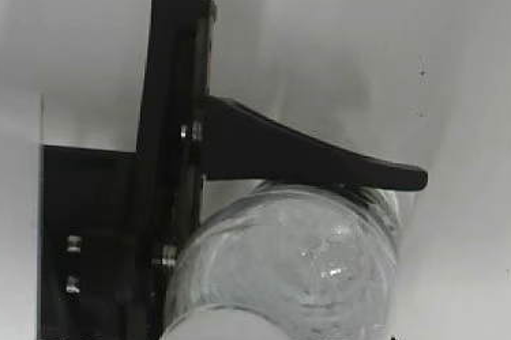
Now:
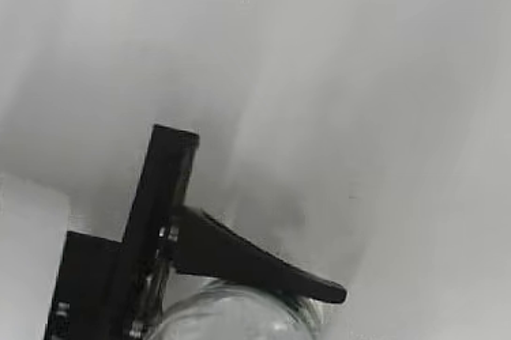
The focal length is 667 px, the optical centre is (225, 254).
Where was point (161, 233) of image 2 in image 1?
[183, 133]
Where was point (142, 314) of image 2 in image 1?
[174, 237]
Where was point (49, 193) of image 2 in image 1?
[11, 94]
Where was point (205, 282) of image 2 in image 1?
[248, 185]
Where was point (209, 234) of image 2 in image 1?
[241, 125]
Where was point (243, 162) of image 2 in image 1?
[278, 34]
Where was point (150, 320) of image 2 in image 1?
[184, 242]
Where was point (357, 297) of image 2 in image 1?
[441, 179]
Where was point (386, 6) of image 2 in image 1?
out of view
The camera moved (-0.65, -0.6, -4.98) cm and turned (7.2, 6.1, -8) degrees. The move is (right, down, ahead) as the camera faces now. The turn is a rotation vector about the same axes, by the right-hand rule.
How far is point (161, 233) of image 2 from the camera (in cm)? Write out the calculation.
Match in image 1: (183, 133)
Lens distortion: small
With the camera's turn undone = (183, 133) rotated by (-7.2, -6.1, 8) degrees = (124, 207)
Parallax in x = 124 - 161 = -37 px
Pixels from centre = 124 - 225 = -101 px
Depth = (focal length · move right - pixels from centre · move ahead) / parallax = (667 · (-0.65) - (-101) · (-4.98)) / (-37) = (-433.55 - 502.98) / (-37) = -936.53 / (-37) = 25.3 cm
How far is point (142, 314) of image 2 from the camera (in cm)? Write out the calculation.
Match in image 1: (174, 237)
Lens distortion: small
With the camera's turn undone = (174, 237) rotated by (-7.2, -6.1, 8) degrees = (99, 309)
Parallax in x = 99 - 142 = -43 px
Pixels from centre = 99 - 225 = -126 px
Depth = (focal length · move right - pixels from centre · move ahead) / parallax = (667 · (-0.65) - (-126) · (-4.98)) / (-43) = (-433.55 - 627.48) / (-43) = -1061.03 / (-43) = 24.7 cm
